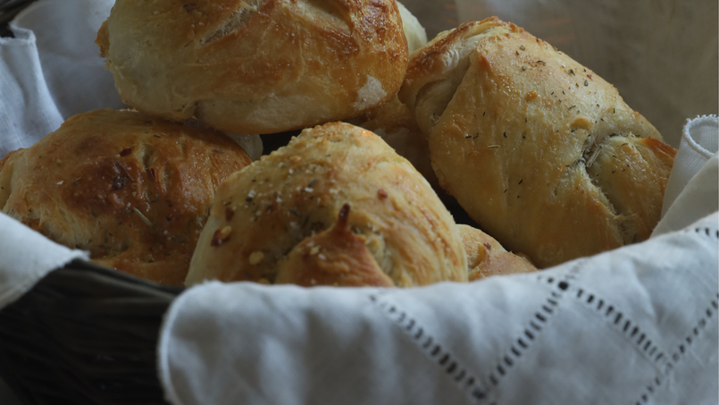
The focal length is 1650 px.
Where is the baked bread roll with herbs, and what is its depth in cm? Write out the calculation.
Location: (256, 30)
Opposite edges: (97, 37), (401, 23)
Apparent size = √((401 − 97)² + (37 − 23)²) = 304 px
Real size ≈ 11.1 cm
Depth = focal length × real size / apparent size = 1650 × 11.1 / 304 = 60.2 cm
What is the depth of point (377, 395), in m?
0.50
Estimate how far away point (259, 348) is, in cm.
49.5
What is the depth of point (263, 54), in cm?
59.2
